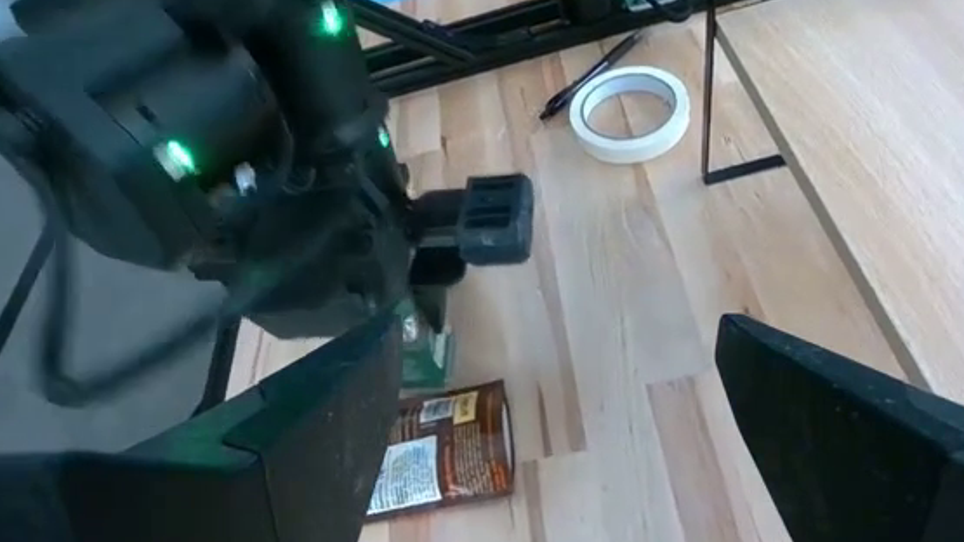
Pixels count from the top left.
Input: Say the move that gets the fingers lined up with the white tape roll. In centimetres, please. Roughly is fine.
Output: Right by 10cm, up by 1cm
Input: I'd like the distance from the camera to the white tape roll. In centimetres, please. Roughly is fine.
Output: About 51cm
